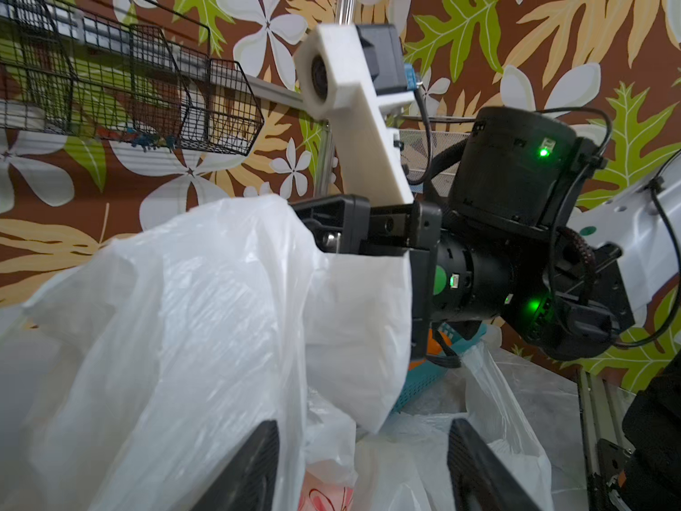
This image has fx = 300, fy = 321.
<question>For the next grasp on the plastic bag located at (108, 374), shift left or shift right? Answer in a sentence.</question>
<answer>I'd say left.</answer>
